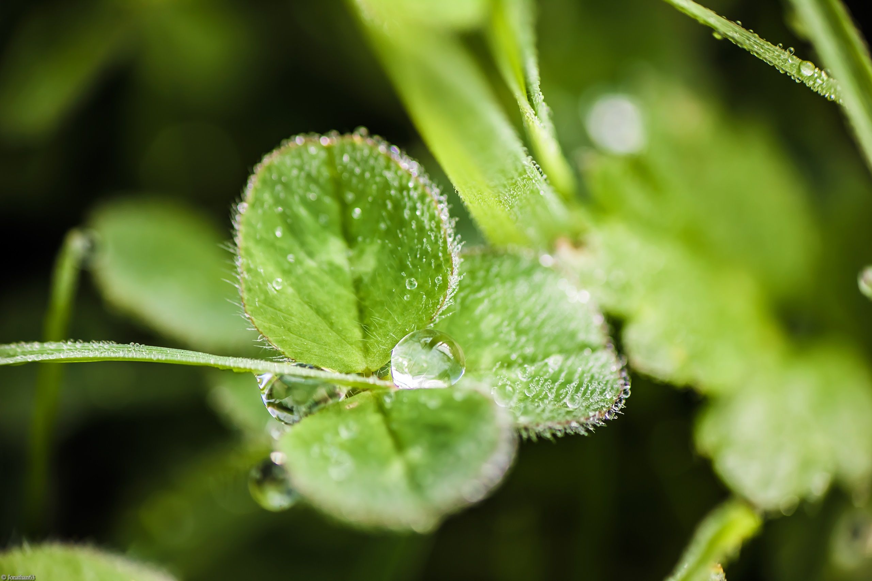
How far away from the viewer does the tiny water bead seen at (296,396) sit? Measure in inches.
1.7 in, roughly.
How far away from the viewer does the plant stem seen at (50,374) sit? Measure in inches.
2.1 in, roughly.
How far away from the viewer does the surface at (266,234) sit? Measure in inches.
1.7 in, roughly.
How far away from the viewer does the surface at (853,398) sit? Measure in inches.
2.3 in, roughly.
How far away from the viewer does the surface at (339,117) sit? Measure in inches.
2.9 in, roughly.
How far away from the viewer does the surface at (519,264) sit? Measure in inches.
1.9 in, roughly.
